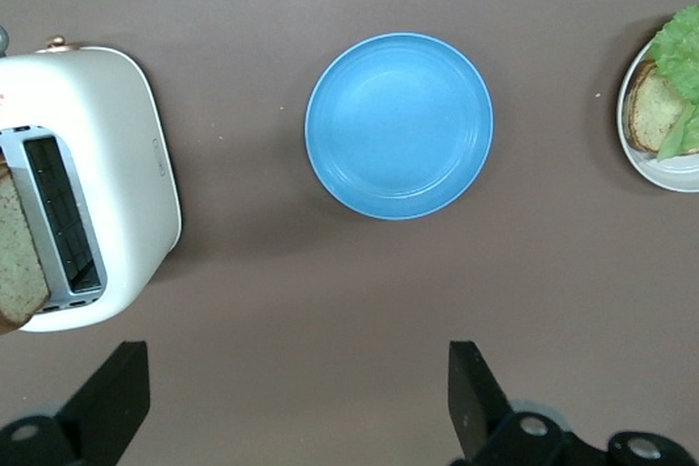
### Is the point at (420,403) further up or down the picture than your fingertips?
down

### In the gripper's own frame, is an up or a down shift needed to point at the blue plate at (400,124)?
up

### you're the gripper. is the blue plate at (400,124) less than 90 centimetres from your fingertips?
yes

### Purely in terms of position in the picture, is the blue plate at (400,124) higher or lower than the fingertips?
higher

